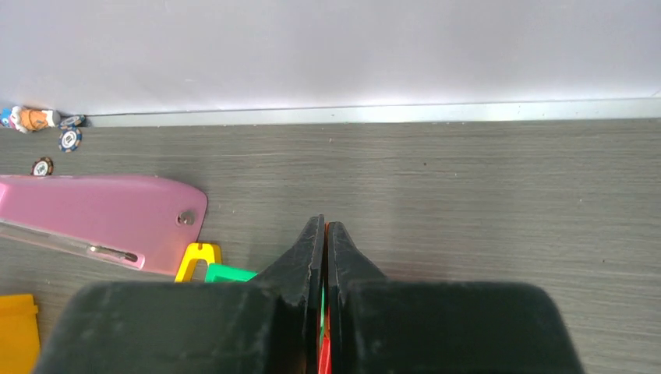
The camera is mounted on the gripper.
The spot at pixel (116, 173) sits 0.470 m from the camera.
The depth of the spot at pixel (376, 245) is 0.361 m.
Looking through the camera, the spot at pixel (234, 261) is about 0.397 m away.
Between the spot at pixel (486, 349) and the spot at pixel (211, 132), the greater distance from the camera belongs to the spot at pixel (211, 132).
The 3D distance between the spot at pixel (116, 173) and the spot at pixel (249, 42) comes to 0.301 m.
From the viewpoint of this photo, the spot at pixel (261, 111) is 0.434 m away.
Looking through the camera, the spot at pixel (249, 42) is about 0.309 m away.
